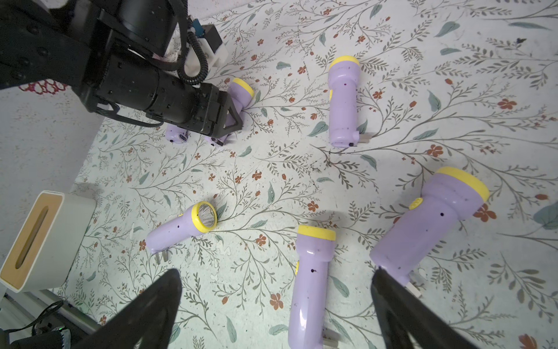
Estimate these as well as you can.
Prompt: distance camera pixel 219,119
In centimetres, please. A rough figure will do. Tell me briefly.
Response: I'd say 30 cm.

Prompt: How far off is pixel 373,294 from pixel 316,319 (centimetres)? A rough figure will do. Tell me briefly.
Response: Roughly 14 cm in a straight line.

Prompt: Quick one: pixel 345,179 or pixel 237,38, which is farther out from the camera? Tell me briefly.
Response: Pixel 237,38 is further.

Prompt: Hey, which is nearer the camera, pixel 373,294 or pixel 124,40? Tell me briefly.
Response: Pixel 373,294 sits closer.

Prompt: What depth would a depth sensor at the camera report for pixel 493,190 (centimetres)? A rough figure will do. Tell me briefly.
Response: About 21 cm.

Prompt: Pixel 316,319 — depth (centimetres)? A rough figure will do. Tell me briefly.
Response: Close to 20 cm.

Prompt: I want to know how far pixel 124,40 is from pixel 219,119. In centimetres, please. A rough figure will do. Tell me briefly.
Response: Somewhere around 13 cm.

